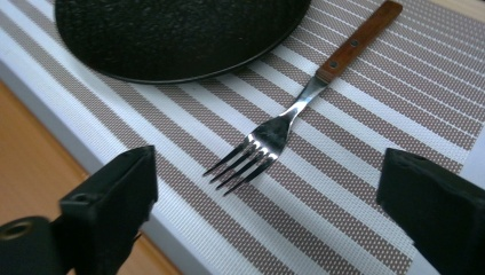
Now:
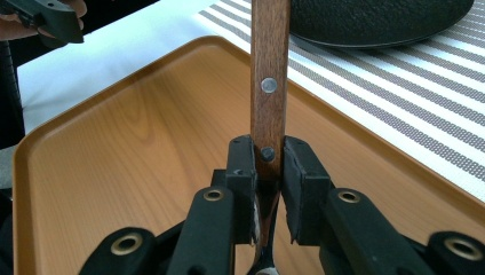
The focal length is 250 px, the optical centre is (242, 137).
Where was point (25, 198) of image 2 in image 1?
out of view
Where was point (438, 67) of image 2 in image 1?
[271, 100]
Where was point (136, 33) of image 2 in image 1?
out of view
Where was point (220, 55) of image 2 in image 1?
out of view
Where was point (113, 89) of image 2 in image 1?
out of view
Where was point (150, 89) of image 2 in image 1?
out of view
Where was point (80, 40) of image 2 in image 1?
out of view
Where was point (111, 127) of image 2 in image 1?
out of view
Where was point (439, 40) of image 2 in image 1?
[278, 54]
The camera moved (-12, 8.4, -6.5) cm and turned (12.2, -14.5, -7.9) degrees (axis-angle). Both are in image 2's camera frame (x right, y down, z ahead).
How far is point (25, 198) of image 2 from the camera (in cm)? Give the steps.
In image 1: out of view, so can't triangulate
Depth by eye ≈ 22.8 cm
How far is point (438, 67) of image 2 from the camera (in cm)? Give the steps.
In image 1: (271, 100)
Lens distortion: small
With the camera's turn undone = (271, 100) rotated by (-12.2, 14.5, 7.9) degrees = (340, 162)
Parallax in x = 340 − 438 = -98 px
Pixels from centre = 340 − 242 = 98 px
Depth = (focal length × move right − pixels from centre × move ahead) / parallax = (250 × (-12) − 98 × (-6.5)) / (-98) = (-3000 − (-637)) / (-98) = -2363 / (-98) = 24.1 cm
